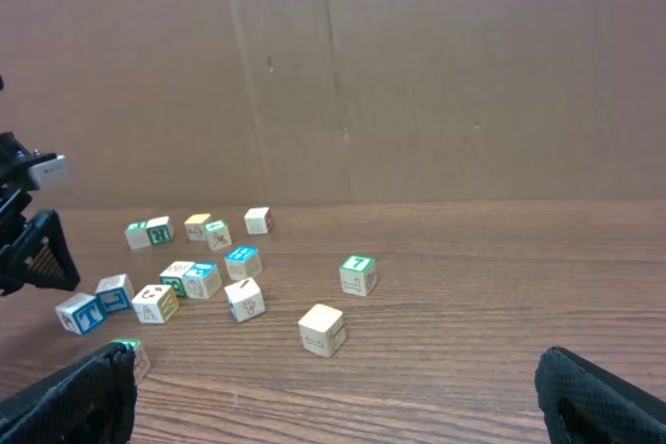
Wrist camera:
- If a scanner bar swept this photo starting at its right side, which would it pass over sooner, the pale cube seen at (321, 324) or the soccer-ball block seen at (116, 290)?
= the pale cube
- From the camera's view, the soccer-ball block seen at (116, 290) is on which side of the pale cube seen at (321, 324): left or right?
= left
